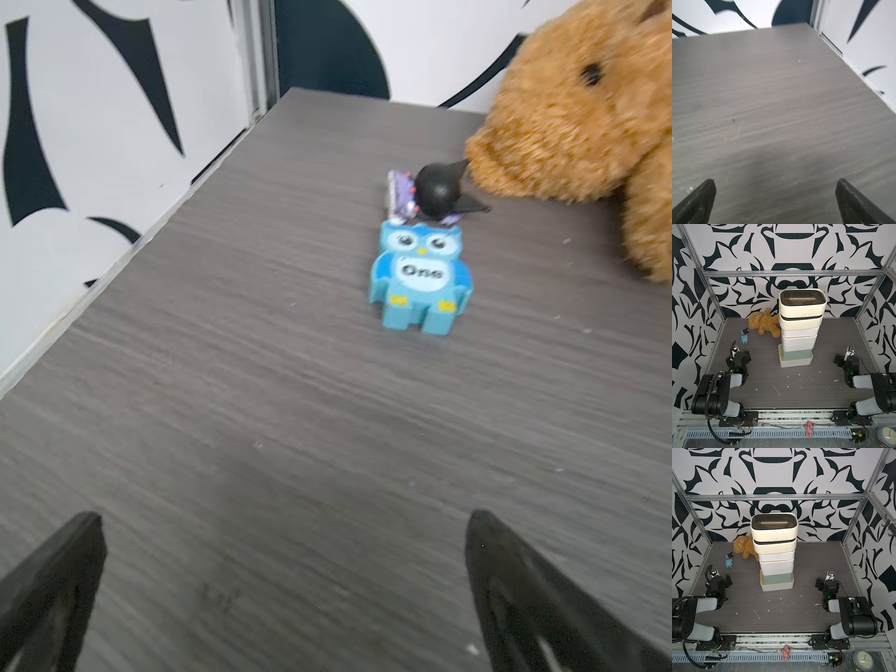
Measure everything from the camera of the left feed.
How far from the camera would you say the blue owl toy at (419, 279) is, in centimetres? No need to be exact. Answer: 23 cm or so.
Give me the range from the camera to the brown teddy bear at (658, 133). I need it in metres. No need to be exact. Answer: 0.25 m, roughly.
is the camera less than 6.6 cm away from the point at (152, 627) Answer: No.
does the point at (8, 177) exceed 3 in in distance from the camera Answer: Yes.
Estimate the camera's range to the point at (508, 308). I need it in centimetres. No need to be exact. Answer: The depth is 24 cm.
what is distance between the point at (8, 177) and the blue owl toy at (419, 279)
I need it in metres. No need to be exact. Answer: Around 0.27 m.
